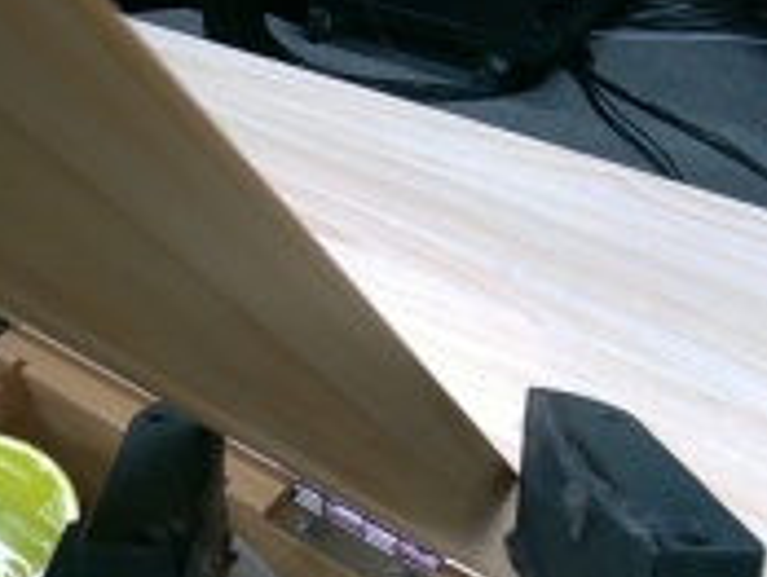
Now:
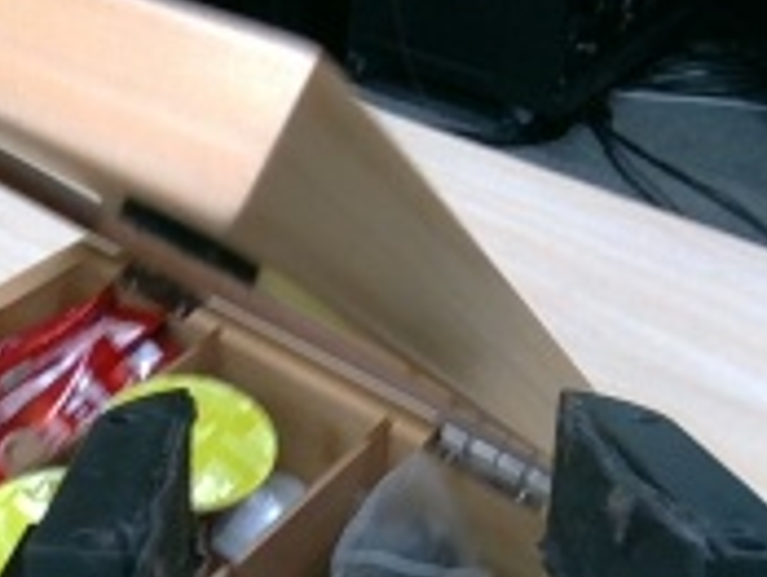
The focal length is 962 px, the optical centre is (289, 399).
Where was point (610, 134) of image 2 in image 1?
[592, 78]
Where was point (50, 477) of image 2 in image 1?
out of view
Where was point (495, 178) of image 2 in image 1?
[432, 140]
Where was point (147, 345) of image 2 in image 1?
out of view
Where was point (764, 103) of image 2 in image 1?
[753, 35]
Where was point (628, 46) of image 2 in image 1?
out of view
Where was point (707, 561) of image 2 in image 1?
on the gripper
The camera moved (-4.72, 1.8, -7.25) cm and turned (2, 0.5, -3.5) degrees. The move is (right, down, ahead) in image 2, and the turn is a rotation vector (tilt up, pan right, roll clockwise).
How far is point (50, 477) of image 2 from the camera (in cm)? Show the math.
Same point in image 1: out of view, so can't triangulate
Depth by eye ≈ 27.2 cm
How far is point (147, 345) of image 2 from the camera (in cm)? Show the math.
Same point in image 1: out of view, so can't triangulate
Depth by eye ≈ 32.1 cm
